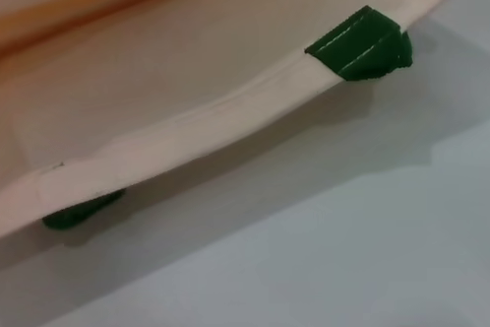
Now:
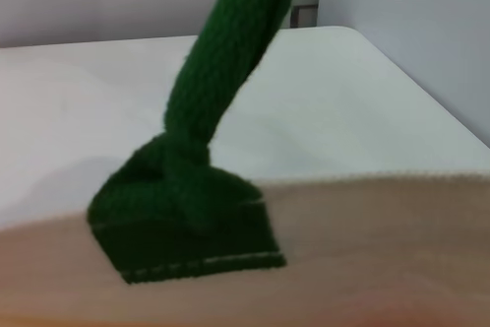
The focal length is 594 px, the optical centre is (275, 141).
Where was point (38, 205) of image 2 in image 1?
out of view
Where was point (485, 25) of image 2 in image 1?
out of view
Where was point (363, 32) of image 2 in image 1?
out of view
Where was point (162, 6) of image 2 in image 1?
out of view
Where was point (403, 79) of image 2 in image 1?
out of view
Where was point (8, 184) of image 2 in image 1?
out of view
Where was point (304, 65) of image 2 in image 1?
out of view
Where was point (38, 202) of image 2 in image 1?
out of view
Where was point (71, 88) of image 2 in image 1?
out of view
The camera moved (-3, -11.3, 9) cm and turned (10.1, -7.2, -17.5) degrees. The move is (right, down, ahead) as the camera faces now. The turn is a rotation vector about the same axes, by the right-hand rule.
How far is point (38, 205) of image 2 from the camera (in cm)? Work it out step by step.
In image 1: out of view, so can't triangulate
Depth by eye ≈ 45.5 cm
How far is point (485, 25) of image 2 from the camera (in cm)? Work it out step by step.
In image 1: out of view, so can't triangulate
Depth by eye ≈ 54.7 cm
